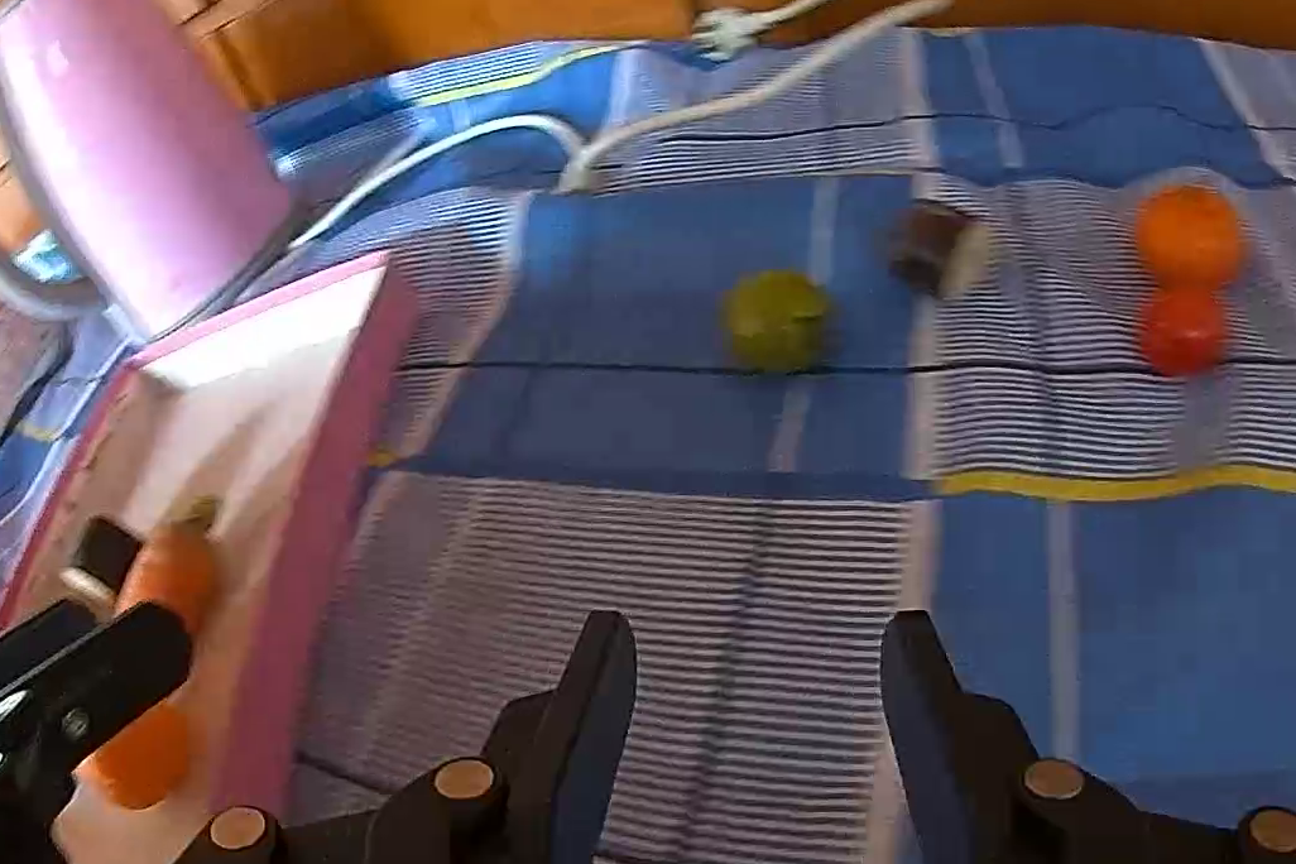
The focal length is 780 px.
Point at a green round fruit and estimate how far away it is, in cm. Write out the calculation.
Location: (776, 313)
Endpoints: (724, 320), (828, 320)
Apparent span = 828 - 724 = 104 px
Actual span ≈ 3.2 cm
Depth = focal length · actual span / apparent span = 780 · 3.2 / 104 = 24.0 cm
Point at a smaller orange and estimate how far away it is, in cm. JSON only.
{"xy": [1190, 234], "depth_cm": 21.8}
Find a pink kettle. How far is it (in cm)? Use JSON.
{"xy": [144, 171], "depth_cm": 30.5}
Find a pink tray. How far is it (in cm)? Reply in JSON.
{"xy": [257, 404], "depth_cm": 29.1}
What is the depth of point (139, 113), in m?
0.29
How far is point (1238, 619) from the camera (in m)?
0.16
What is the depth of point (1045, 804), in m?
0.07
